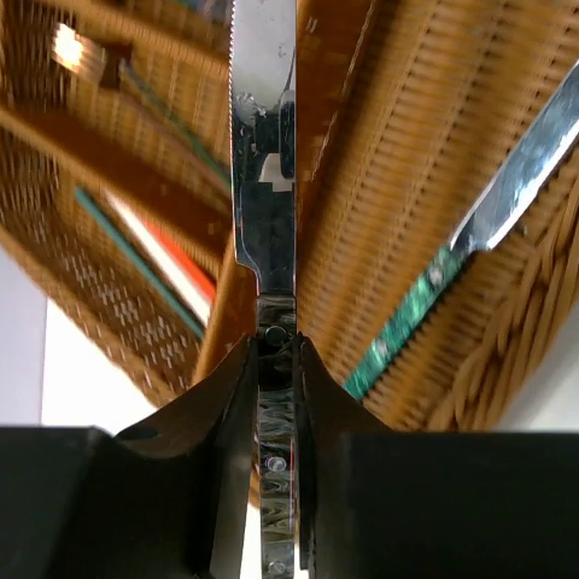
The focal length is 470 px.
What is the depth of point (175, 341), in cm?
31.5
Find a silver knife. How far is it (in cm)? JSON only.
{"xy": [264, 181], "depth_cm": 11.8}
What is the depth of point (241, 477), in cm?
9.6
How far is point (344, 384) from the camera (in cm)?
25.4
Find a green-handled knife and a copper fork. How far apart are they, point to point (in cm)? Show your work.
Green-handled knife: pixel (515, 194), depth ≈ 18.2 cm
Copper fork: pixel (82, 50), depth ≈ 33.4 cm
Difference across the image ≈ 27.5 cm
Depth difference = 33.4 - 18.2 = 15.2 cm
Distance = sqrt(difference across the image^2 + depth difference^2) = sqrt(27.5^2 + 15.2^2) = 31.4 cm
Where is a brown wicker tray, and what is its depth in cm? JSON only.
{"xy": [395, 158], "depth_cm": 21.9}
